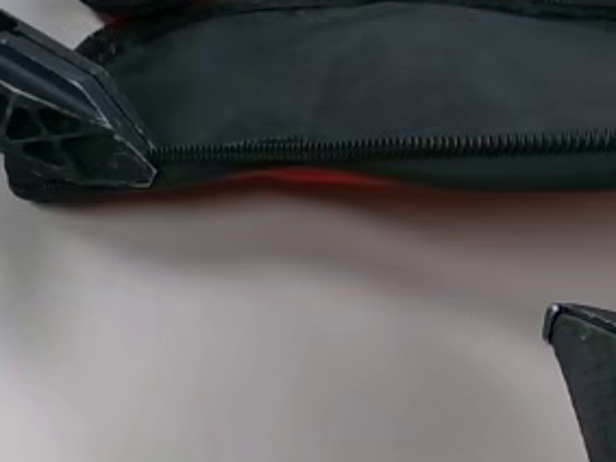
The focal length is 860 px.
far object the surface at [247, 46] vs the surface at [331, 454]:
The surface at [247, 46].
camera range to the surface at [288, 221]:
25.4 cm.
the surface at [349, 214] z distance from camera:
25.6 cm.
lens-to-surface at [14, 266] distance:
24.2 cm.
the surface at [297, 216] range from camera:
25.5 cm.
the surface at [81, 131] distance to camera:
21.4 cm.
